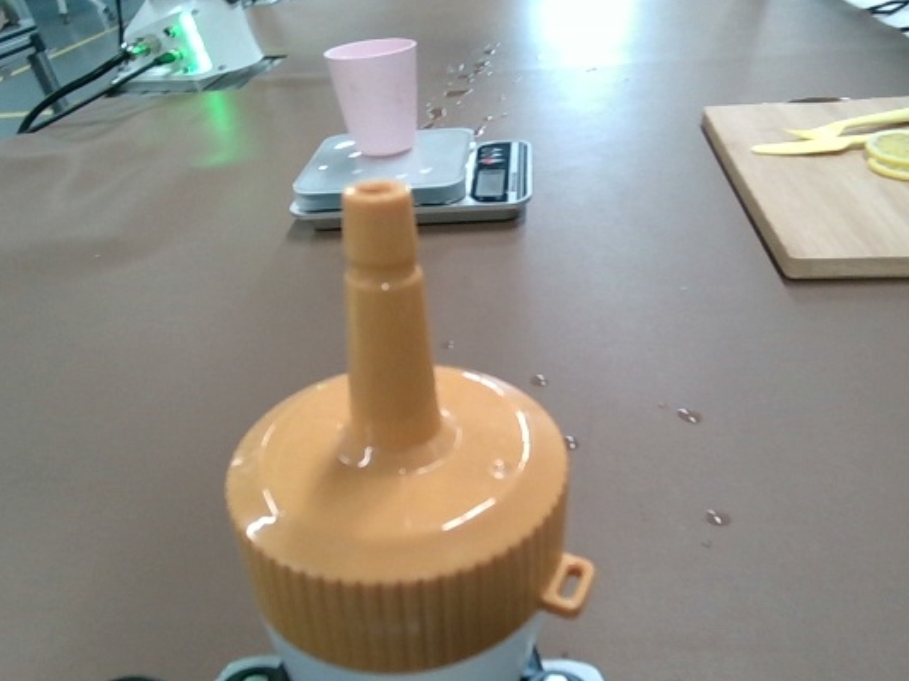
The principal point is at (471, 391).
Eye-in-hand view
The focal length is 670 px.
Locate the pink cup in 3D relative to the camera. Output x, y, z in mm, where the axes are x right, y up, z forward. (-78, 256, 529)
